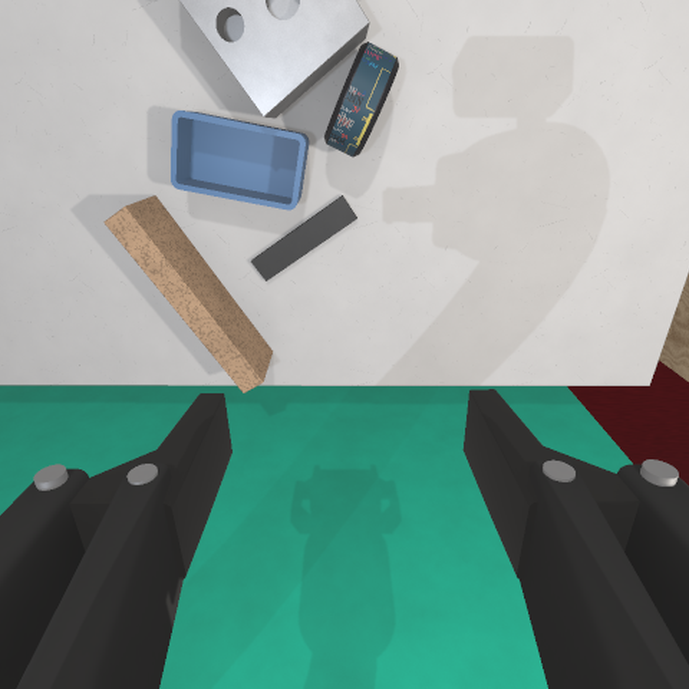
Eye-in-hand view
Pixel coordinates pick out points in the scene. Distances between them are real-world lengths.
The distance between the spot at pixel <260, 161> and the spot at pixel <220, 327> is 0.173 m.
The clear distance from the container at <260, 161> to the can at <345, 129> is 0.017 m.
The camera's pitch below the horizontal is 64°.
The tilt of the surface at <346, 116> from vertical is 68°.
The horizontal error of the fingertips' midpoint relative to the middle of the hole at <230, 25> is 0.160 m.
